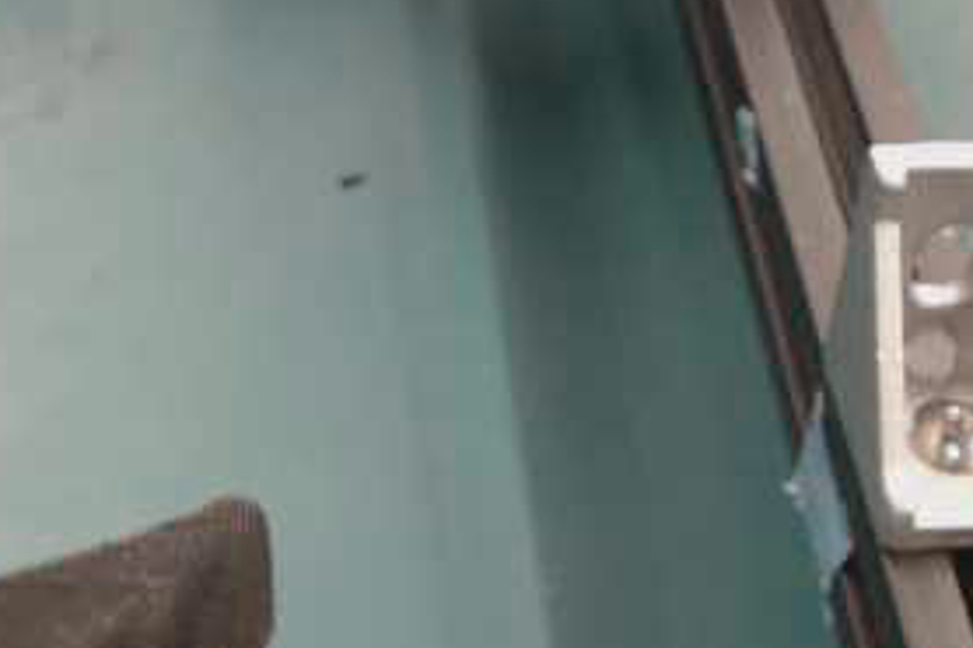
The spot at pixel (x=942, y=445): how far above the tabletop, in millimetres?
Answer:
about 41 mm
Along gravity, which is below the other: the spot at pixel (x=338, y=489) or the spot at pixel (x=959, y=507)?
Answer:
the spot at pixel (x=338, y=489)
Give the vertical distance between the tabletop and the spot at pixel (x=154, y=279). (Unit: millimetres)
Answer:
about 0 mm
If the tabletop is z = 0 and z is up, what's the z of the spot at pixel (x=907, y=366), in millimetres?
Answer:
about 42 mm
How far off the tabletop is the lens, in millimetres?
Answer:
about 191 mm
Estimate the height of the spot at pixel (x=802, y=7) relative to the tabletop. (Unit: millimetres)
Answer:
about 33 mm
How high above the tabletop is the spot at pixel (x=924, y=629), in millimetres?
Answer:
about 36 mm
